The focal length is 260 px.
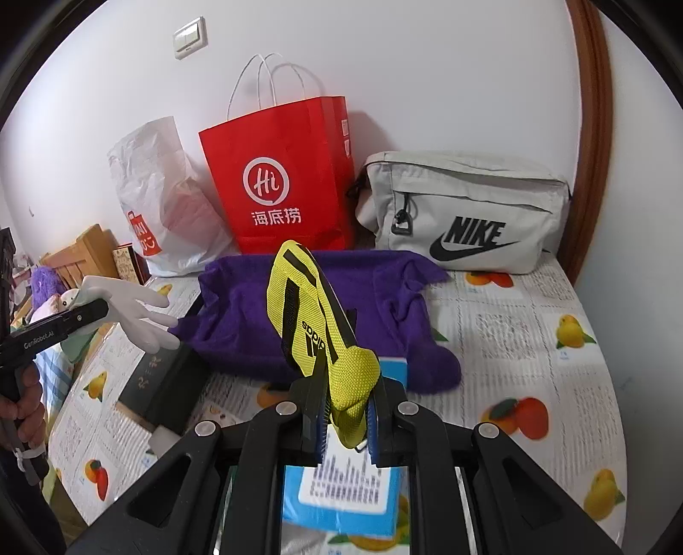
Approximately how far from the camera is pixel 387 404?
0.08 m

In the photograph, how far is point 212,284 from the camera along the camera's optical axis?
15.91 inches

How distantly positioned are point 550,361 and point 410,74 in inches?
19.40

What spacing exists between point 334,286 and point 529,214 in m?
0.33

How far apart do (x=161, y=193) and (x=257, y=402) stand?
0.38m

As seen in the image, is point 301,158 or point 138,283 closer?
point 301,158

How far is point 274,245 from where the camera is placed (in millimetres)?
466

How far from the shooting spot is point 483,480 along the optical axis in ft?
0.15

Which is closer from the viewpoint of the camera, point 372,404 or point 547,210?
point 372,404

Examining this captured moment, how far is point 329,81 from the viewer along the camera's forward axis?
36.0 cm

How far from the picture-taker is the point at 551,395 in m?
0.22

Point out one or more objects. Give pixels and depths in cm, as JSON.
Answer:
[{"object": "blue box", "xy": [342, 491], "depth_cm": 14.8}, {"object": "purple towel", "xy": [238, 306], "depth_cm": 39.3}, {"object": "black box", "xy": [162, 384], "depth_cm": 22.6}, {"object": "grey Nike bag", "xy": [465, 214], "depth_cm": 33.8}]

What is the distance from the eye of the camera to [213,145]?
353mm

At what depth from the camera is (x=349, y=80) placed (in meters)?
0.35

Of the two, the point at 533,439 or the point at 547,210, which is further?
the point at 547,210

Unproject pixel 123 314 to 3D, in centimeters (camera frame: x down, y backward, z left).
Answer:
(2.6, -20.0, 23.5)

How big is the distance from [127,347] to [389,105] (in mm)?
649

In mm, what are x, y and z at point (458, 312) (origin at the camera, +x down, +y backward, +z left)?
(30, -339, -153)
